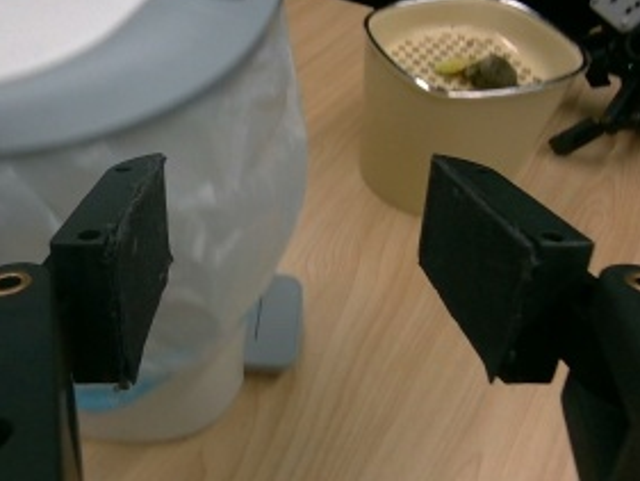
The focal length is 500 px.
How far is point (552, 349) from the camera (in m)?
0.080
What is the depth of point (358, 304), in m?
0.364
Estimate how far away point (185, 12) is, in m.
0.146
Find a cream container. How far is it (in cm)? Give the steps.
Position in the image: (449, 103)
Opposite edges: (363, 103), (559, 103)
Span in pixels = 559 - 363 = 196 px
Physical span ≈ 14.0 cm
Depth = focal length * physical span / span in pixels = 500 * 14.0 / 196 = 35.7 cm
